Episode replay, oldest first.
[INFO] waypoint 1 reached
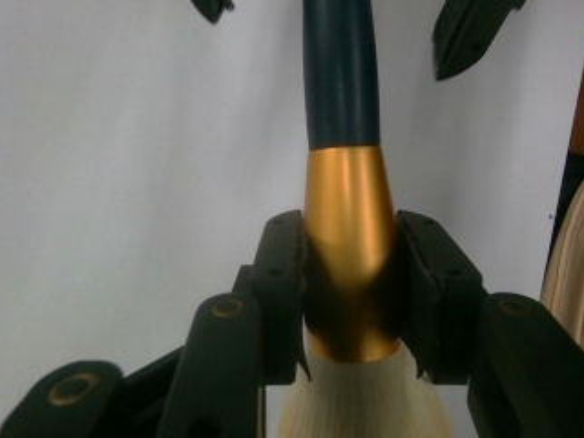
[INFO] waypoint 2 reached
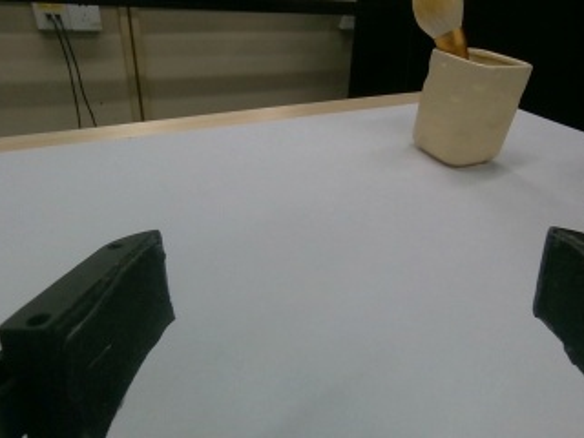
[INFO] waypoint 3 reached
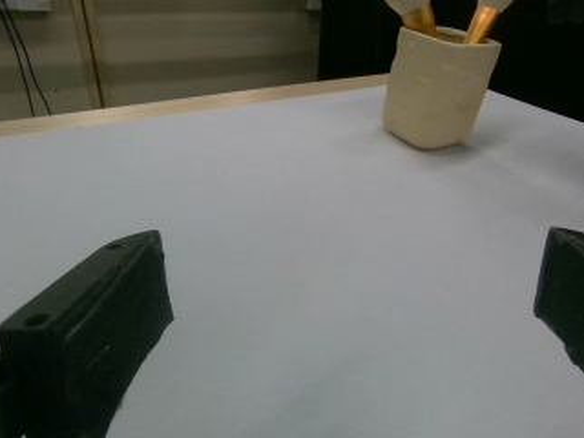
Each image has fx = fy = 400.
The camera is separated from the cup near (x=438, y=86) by 36.9 cm.
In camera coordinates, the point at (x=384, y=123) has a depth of 44.0 cm.
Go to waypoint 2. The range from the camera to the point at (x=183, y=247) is 27.5 cm.
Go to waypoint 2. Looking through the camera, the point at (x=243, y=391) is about 18.9 cm away.
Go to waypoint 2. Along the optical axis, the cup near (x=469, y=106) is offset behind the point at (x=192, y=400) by 19.9 cm.
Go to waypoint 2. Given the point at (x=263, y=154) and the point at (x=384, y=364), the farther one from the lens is the point at (x=263, y=154).
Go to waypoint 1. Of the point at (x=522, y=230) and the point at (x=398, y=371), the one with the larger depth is the point at (x=522, y=230).
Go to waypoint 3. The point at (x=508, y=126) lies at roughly 50.0 cm from the camera.
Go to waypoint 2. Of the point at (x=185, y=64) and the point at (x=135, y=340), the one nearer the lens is the point at (x=135, y=340).
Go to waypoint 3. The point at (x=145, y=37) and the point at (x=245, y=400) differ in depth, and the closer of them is the point at (x=245, y=400).
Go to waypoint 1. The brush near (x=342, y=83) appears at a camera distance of 7.3 cm.
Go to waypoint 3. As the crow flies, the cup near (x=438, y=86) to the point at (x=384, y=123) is 8.1 cm.
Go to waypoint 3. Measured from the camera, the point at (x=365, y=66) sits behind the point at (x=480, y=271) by 104.9 cm.
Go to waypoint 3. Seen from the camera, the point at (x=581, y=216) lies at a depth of 33.1 cm.
